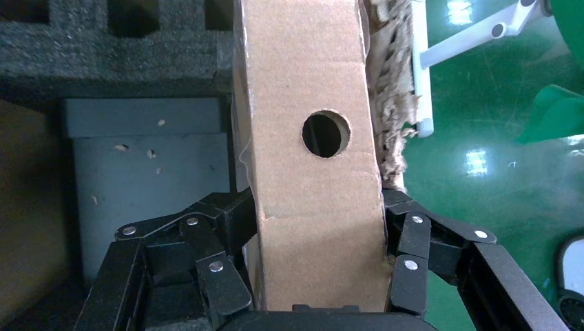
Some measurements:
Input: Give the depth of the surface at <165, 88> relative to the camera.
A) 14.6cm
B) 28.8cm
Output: B
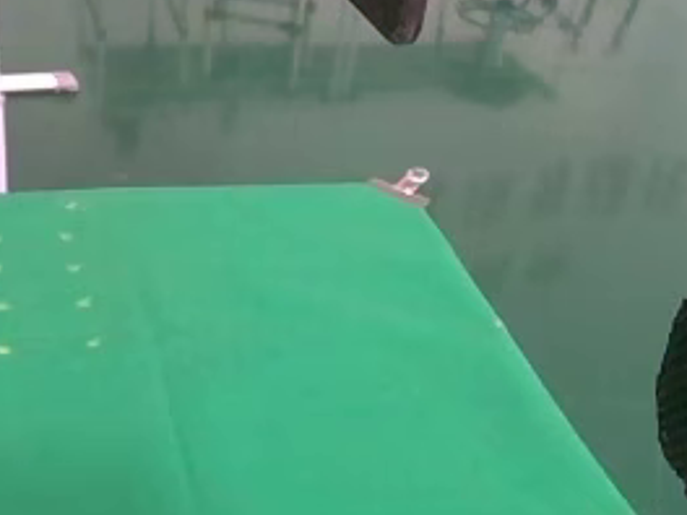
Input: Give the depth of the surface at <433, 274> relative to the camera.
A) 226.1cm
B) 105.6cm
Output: B
